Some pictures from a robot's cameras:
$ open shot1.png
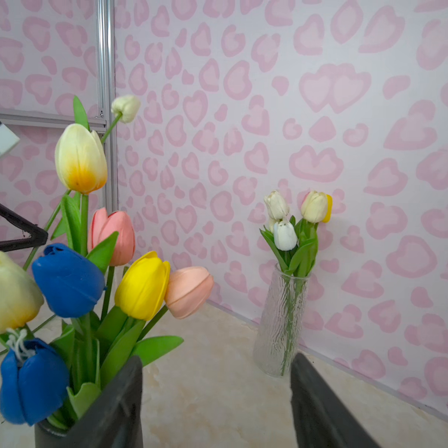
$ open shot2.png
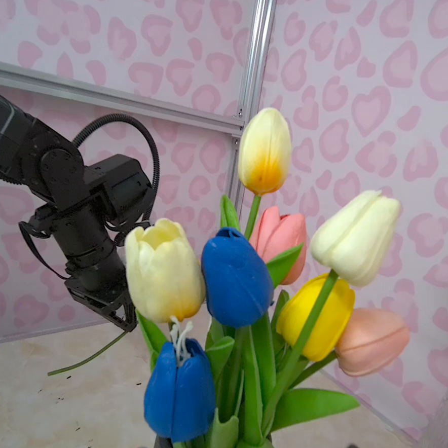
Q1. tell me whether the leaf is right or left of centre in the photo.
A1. Right.

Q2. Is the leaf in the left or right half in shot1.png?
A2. Left.

